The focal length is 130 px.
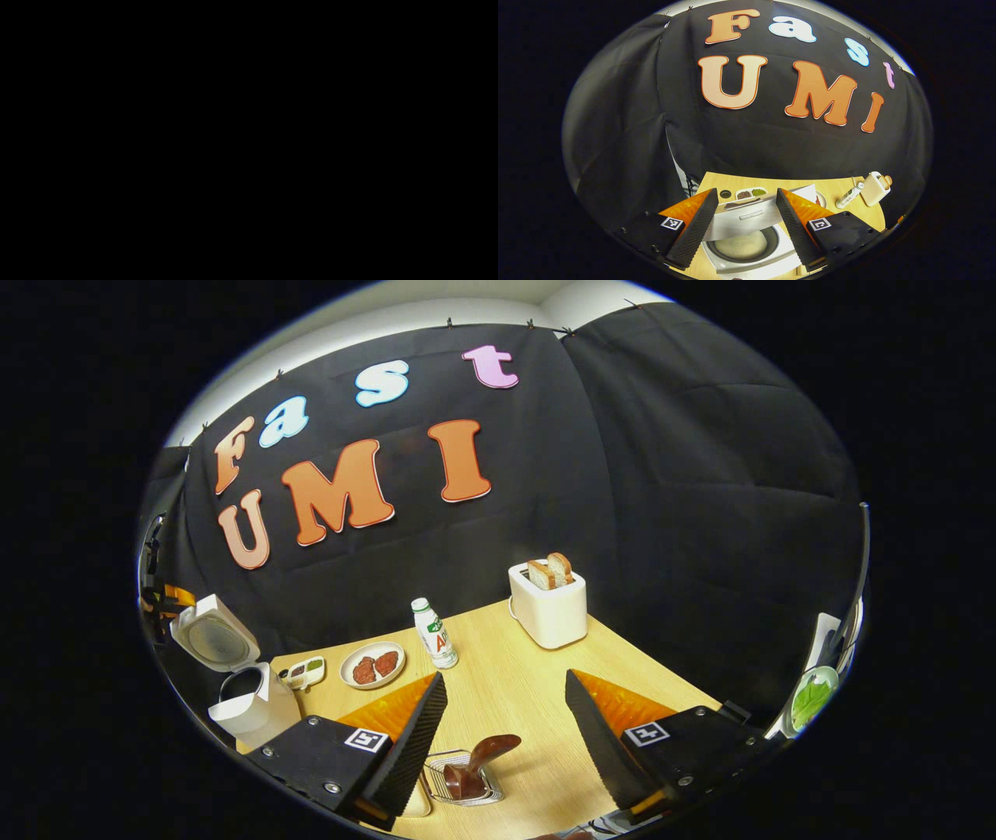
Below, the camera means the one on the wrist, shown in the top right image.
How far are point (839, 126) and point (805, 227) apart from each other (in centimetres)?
59.3

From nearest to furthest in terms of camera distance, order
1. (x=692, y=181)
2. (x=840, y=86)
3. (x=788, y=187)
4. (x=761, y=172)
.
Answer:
(x=840, y=86) < (x=788, y=187) < (x=761, y=172) < (x=692, y=181)

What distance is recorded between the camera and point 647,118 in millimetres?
507

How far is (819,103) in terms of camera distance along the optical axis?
44.7 cm

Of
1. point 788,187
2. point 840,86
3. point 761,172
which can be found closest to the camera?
point 840,86

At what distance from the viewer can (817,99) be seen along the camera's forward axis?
44.0cm

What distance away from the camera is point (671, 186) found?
0.814 metres

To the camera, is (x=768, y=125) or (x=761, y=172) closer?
(x=768, y=125)

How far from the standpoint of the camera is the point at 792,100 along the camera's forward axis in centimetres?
46.4

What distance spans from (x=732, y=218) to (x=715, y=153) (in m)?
0.568

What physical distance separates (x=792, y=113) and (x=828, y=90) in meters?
0.211

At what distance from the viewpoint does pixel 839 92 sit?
400 mm

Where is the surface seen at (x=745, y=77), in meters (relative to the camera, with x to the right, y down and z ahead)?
(-0.008, -0.289, 0.441)

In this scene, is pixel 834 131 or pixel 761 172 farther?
pixel 761 172

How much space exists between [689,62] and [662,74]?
175 millimetres

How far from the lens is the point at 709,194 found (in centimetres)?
13.1

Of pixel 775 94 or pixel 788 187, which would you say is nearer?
pixel 775 94

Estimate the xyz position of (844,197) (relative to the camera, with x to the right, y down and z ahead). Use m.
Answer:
(0.484, 0.318, 0.420)

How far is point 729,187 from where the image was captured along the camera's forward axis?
1.724 ft

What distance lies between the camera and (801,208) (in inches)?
3.74

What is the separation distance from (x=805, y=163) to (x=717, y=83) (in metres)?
0.621

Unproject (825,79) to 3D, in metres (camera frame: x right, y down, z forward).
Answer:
(0.330, -0.297, 0.385)

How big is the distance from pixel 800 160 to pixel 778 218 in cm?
51.7
